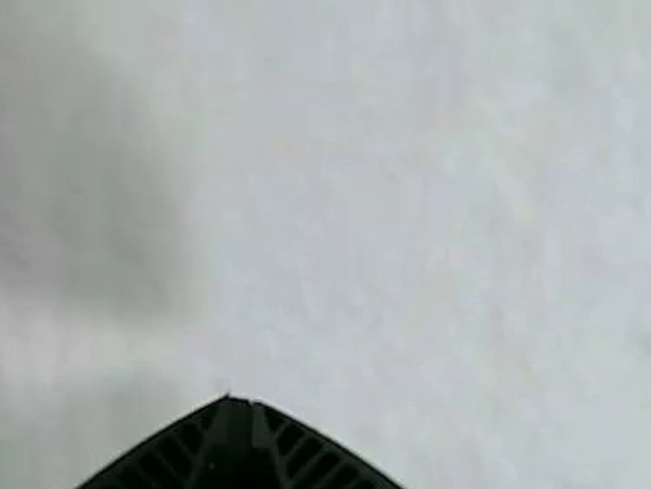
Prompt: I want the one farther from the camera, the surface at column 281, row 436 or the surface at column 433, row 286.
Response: The surface at column 433, row 286 is the more distant one.

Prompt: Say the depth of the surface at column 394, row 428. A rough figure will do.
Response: Maybe 6 in.

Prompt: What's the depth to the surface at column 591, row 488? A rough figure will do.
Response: I'd say 6 in.

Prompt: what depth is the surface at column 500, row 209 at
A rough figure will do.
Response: The surface at column 500, row 209 sits about 5 in away.

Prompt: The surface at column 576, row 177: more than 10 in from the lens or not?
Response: no

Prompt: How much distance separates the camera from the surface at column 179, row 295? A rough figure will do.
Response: Close to 5 in.

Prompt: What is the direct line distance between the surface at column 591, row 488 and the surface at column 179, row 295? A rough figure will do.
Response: It's about 4 in.

